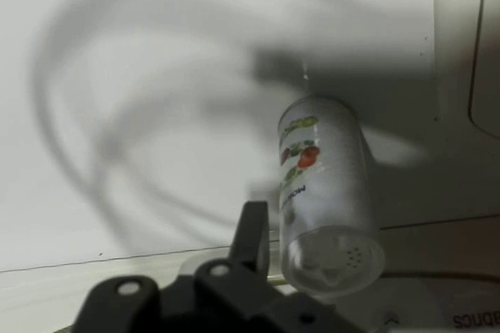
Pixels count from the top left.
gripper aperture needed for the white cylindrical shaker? 3.8 cm
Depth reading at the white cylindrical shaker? 20.5 cm
